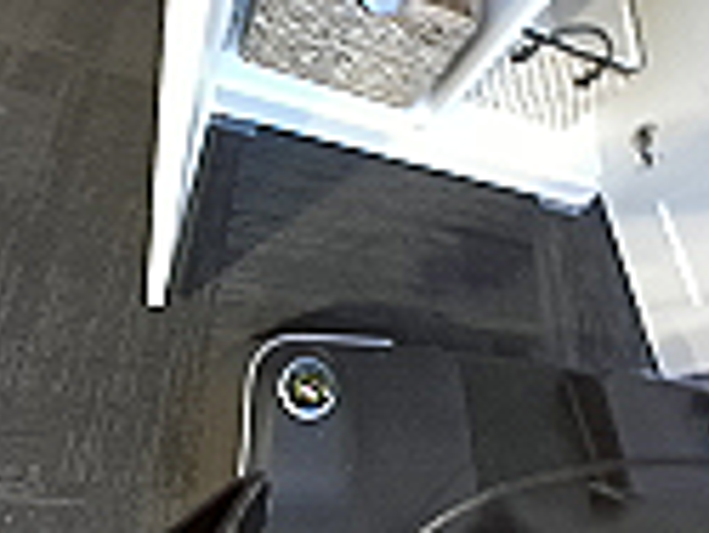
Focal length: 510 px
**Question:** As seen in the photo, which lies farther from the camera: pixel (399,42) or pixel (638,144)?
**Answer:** Pixel (638,144).

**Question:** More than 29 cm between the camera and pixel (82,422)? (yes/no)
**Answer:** Yes.

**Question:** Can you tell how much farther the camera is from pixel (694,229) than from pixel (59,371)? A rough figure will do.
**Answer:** 26 cm.

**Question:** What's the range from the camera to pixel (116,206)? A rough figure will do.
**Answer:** 73 cm.

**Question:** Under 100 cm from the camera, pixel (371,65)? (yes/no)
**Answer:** Yes.

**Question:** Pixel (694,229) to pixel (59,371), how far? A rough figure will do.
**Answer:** 101 cm.

